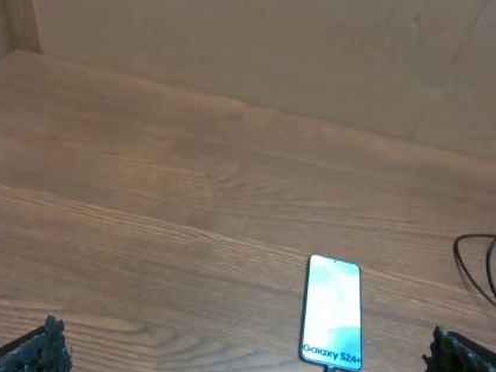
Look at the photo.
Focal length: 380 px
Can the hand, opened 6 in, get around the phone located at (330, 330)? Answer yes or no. yes
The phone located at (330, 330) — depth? 18.7 in
